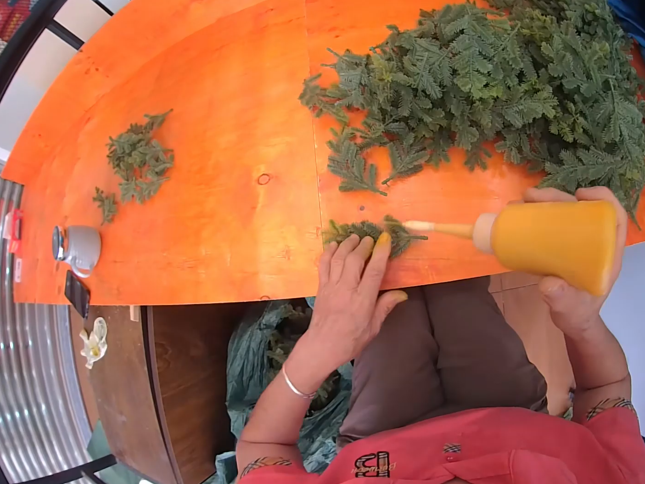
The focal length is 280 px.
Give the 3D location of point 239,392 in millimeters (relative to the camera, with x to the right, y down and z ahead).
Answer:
(-199, 352, 580)

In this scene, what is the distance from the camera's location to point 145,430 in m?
0.42

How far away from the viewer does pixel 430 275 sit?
0.31 meters

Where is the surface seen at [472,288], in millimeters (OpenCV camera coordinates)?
(194, 60, 328)

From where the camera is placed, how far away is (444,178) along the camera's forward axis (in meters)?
0.33

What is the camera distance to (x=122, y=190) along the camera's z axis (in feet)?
1.46

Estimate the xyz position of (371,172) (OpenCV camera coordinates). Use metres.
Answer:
(0.061, -0.086, 0.341)

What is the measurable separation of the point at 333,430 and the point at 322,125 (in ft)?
1.77

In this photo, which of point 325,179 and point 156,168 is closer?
point 325,179

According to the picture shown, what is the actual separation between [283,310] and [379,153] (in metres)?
0.43

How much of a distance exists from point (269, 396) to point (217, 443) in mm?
403

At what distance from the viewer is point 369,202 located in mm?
347

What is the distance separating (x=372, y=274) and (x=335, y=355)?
3.79 inches

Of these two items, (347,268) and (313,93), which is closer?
(347,268)

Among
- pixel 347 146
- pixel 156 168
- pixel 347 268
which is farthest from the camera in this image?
pixel 156 168

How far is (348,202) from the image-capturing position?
0.35m

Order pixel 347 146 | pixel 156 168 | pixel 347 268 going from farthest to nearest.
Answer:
pixel 156 168, pixel 347 146, pixel 347 268

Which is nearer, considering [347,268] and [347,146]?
[347,268]

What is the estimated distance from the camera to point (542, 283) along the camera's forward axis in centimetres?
12.1

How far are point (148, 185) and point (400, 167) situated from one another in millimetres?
430

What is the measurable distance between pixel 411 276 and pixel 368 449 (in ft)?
0.69

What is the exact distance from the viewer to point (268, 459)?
267 millimetres

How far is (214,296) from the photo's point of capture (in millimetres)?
384
